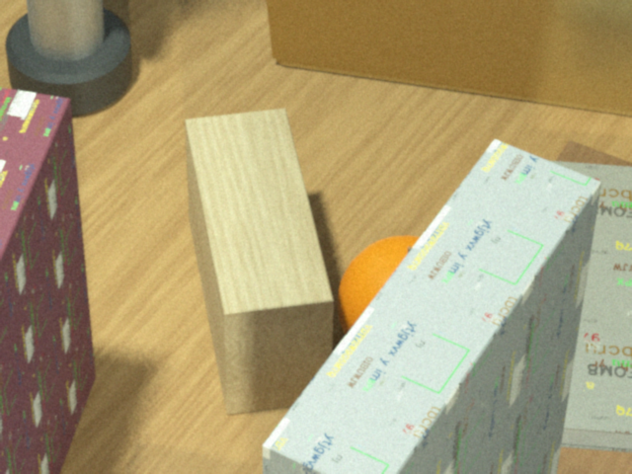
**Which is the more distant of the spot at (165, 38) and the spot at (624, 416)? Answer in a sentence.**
Out of the spot at (165, 38) and the spot at (624, 416), the one further from the camera is the spot at (165, 38).

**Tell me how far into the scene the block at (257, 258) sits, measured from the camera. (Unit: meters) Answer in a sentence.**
From the lens, the block at (257, 258) is about 1.21 m away.

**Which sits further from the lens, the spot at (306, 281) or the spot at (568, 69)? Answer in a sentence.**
For the spot at (568, 69) versus the spot at (306, 281), the deeper object is the spot at (568, 69).

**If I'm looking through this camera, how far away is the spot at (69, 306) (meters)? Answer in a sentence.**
In this image, the depth of the spot at (69, 306) is roughly 1.17 m.

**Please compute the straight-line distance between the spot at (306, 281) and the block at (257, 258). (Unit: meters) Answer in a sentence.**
In the real scene, the spot at (306, 281) and the block at (257, 258) are separated by 0.03 m, point to point.

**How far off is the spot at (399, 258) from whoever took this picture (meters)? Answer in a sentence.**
The spot at (399, 258) sits 1.23 m from the camera.

